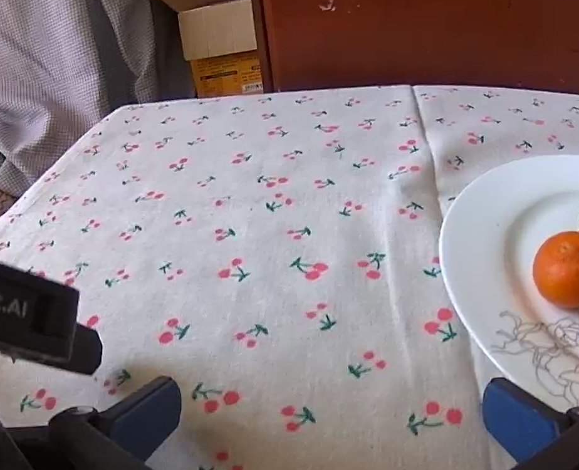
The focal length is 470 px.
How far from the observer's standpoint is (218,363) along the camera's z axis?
0.581 feet

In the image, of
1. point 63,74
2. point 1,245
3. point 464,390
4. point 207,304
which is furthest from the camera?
point 63,74

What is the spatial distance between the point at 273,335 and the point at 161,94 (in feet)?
1.597

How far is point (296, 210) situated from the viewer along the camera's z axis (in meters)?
0.254

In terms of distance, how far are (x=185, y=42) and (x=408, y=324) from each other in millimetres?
515

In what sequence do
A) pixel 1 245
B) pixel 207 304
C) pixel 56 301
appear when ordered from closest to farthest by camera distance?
pixel 56 301, pixel 207 304, pixel 1 245

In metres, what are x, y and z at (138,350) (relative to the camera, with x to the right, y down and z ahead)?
(-0.065, 0.048, 0.187)

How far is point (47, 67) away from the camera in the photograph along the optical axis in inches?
20.23

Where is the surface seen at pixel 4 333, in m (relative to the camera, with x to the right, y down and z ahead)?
(-0.070, 0.022, 0.096)

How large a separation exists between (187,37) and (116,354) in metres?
0.488

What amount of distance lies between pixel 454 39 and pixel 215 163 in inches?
9.46

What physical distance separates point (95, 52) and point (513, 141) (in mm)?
470

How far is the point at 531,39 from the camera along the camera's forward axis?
35.2 centimetres

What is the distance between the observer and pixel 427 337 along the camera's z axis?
0.172 meters

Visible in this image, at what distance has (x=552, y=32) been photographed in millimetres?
342

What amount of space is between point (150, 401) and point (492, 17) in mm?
398

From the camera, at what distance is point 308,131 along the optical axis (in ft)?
1.097

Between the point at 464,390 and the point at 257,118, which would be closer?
the point at 464,390

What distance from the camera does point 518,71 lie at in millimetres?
373

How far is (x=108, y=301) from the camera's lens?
21.4cm

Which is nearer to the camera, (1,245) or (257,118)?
(1,245)

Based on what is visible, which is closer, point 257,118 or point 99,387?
point 99,387

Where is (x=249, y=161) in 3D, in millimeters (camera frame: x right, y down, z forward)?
(-27, -49, 310)
